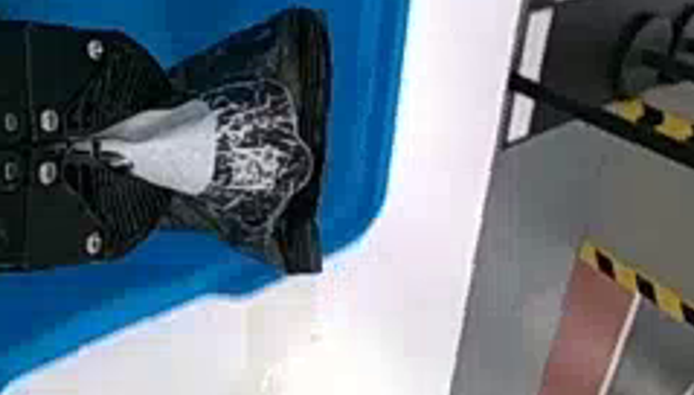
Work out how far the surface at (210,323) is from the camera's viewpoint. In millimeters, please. 356 millimeters.
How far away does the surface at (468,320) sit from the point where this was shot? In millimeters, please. 2351 millimeters.
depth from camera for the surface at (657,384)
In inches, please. 190.9 inches.
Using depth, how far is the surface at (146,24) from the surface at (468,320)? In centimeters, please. 223.1 centimeters.
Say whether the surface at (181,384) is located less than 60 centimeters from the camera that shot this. Yes.
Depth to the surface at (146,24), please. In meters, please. 0.249 meters.
